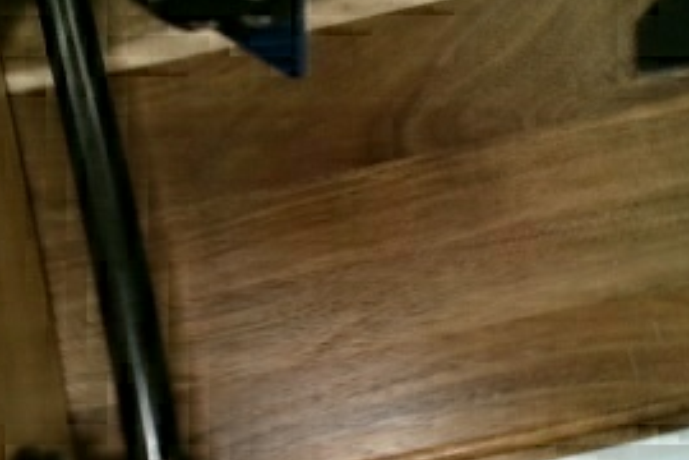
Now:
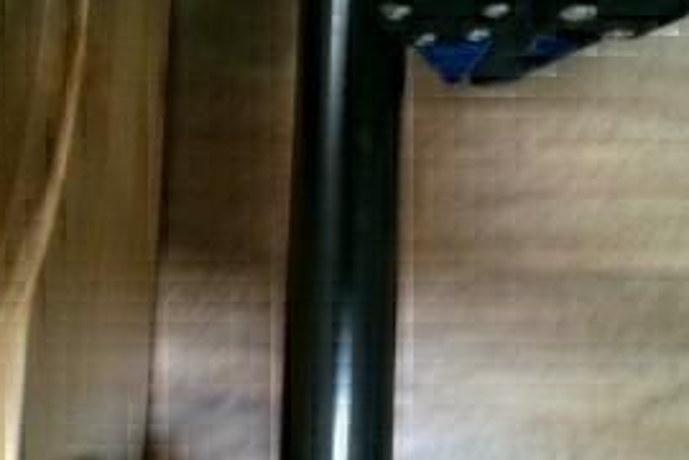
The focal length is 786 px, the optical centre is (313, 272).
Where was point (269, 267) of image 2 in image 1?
[91, 328]
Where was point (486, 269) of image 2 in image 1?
[214, 297]
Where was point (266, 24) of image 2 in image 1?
[56, 189]
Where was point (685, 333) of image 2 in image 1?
[332, 304]
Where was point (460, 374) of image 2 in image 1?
[214, 360]
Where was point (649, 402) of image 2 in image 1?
[321, 348]
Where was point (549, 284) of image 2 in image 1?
[252, 297]
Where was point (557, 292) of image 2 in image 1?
[257, 300]
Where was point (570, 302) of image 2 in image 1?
[265, 304]
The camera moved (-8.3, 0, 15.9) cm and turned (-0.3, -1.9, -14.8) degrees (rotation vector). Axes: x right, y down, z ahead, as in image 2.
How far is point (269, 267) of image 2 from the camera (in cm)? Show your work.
Same point in image 1: (91, 328)
Lens distortion: small
Without the rotation = (91, 328) rotated by (0.3, 1.9, 14.8) degrees = (112, 269)
Parallax in x = 112 - 269 = -157 px
Pixels from centre = 112 - 313 = -201 px
Depth = (focal length × move right - pixels from centre × move ahead) / parallax = (786 × (-8.3) - (-201) × 15.9) / (-157) = (-6523.8 - (-3195.9)) / (-157) = -3327.9 / (-157) = 21.2 cm
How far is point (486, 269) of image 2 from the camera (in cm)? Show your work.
Same point in image 1: (214, 297)
Lens distortion: small
Without the rotation = (214, 297) rotated by (0.3, 1.9, 14.8) degrees = (238, 270)
Parallax in x = 238 - 486 = -248 px
Pixels from centre = 238 - 313 = -75 px
Depth = (focal length × move right - pixels from centre × move ahead) / parallax = (786 × (-8.3) - (-75) × 15.9) / (-248) = (-6523.8 - (-1192.5)) / (-248) = -5331.3 / (-248) = 21.5 cm
